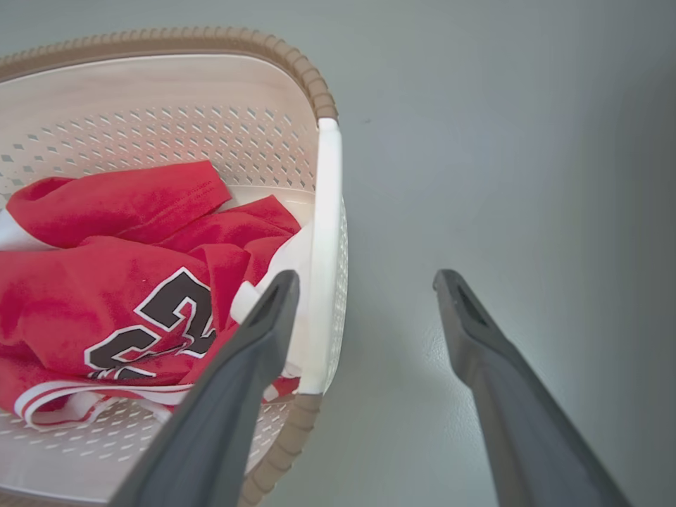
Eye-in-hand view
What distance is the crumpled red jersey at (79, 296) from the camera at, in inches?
about 8 inches
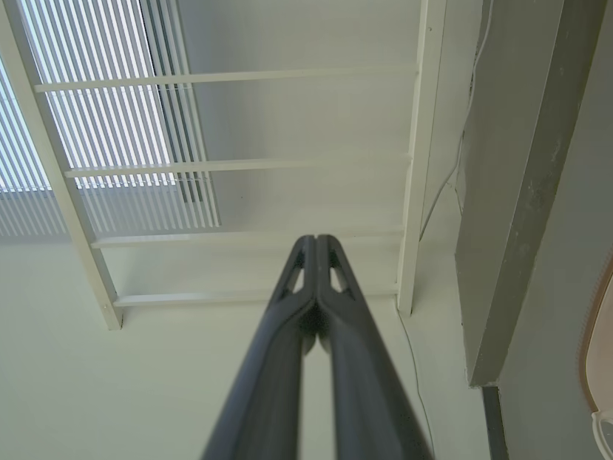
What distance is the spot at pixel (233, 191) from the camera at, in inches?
about 45 inches
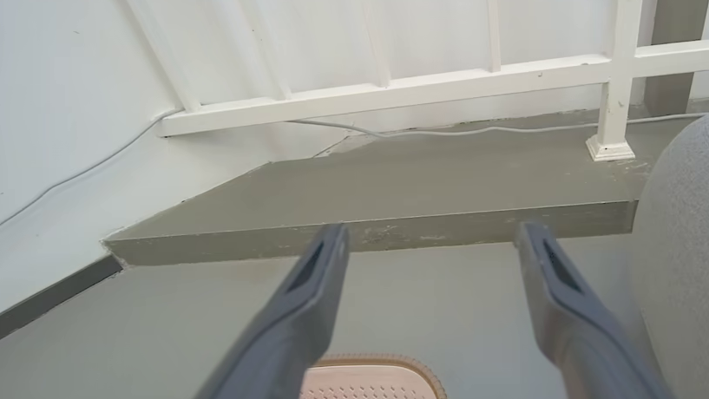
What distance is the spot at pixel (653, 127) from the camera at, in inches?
about 31 inches
